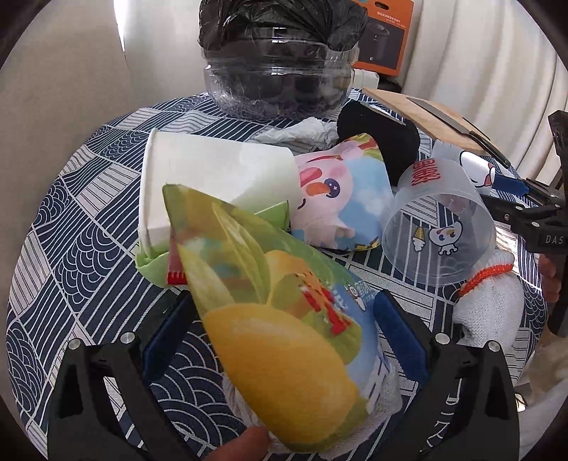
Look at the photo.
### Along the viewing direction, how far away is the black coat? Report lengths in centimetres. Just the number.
not in frame

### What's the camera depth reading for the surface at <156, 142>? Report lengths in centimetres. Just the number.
10.1

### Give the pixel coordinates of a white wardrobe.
not in the image

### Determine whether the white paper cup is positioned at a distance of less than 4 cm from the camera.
no

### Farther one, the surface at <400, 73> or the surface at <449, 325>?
surface at <400, 73>

